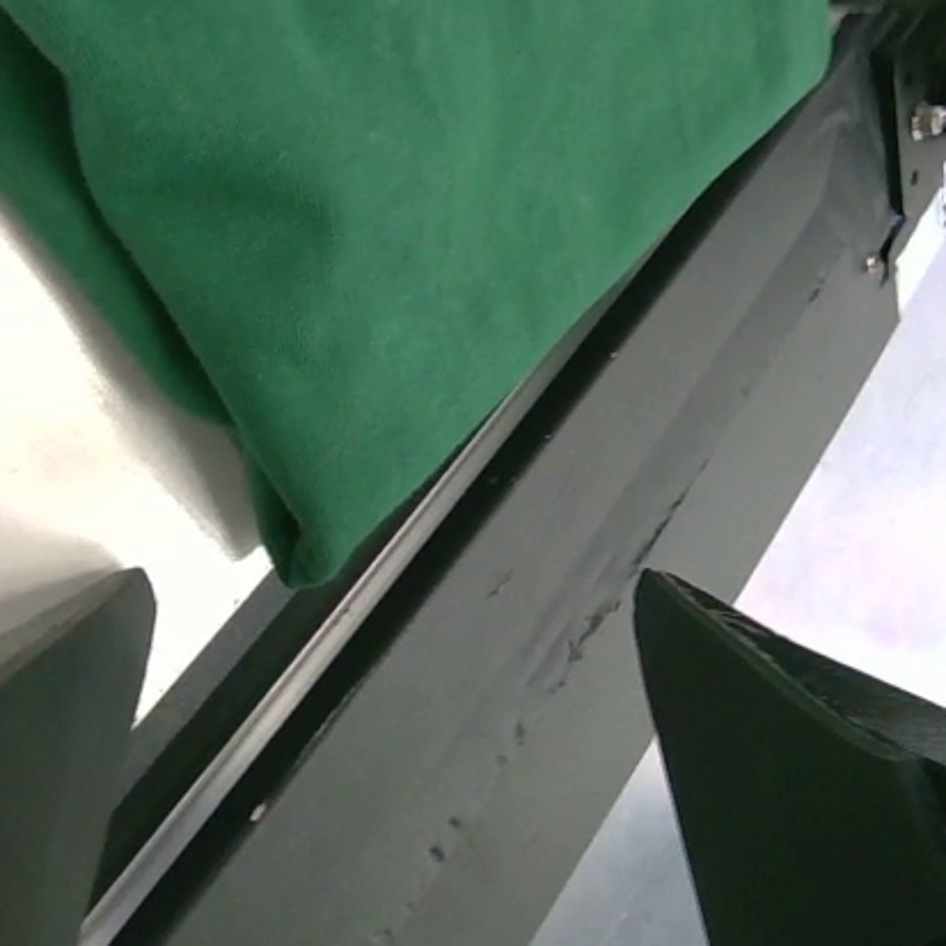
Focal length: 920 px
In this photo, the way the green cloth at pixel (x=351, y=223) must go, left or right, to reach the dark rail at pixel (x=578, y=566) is right.
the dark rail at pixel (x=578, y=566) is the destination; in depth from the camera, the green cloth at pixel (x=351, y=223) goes farther
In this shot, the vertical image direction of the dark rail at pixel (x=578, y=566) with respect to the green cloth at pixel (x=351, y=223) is down.
